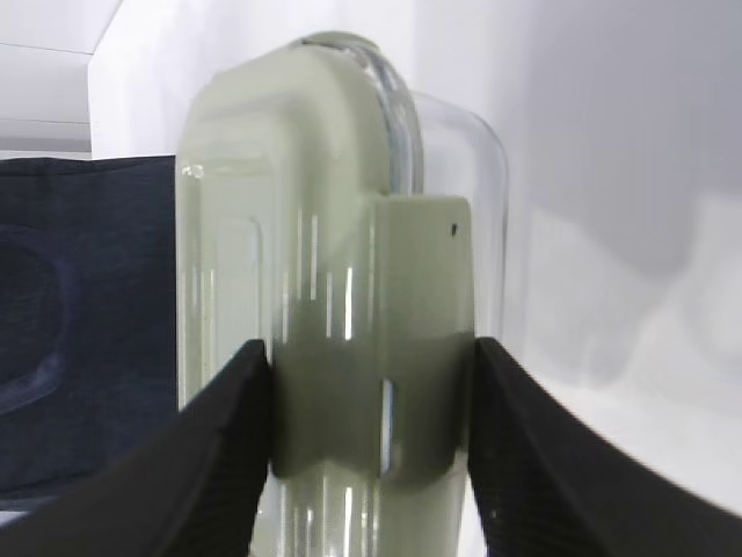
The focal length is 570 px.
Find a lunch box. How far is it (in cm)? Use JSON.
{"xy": [313, 209], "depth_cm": 10.4}
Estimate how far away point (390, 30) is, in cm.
24.0
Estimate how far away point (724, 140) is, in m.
0.140
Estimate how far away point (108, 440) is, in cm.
35.1
